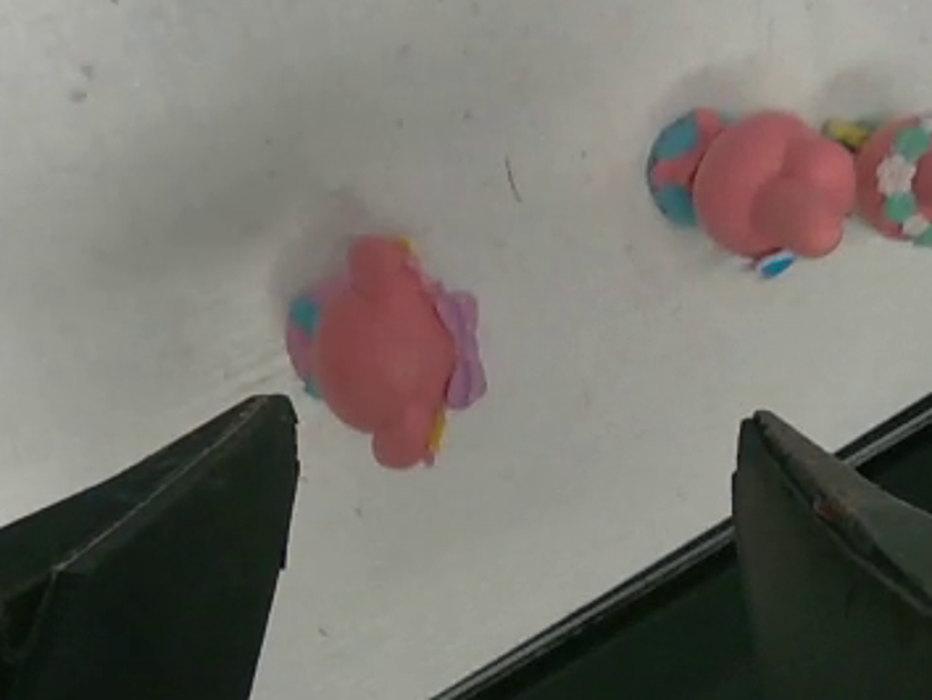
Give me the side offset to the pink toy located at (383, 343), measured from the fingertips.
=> Left: 35 millimeters.
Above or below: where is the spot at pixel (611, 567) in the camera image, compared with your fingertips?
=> Below.
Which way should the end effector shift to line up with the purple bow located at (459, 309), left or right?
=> Left.
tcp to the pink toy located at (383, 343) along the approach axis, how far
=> About 71 millimeters.
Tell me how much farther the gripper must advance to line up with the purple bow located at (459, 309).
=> About 85 millimeters.
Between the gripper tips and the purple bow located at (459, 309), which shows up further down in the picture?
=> The gripper tips.
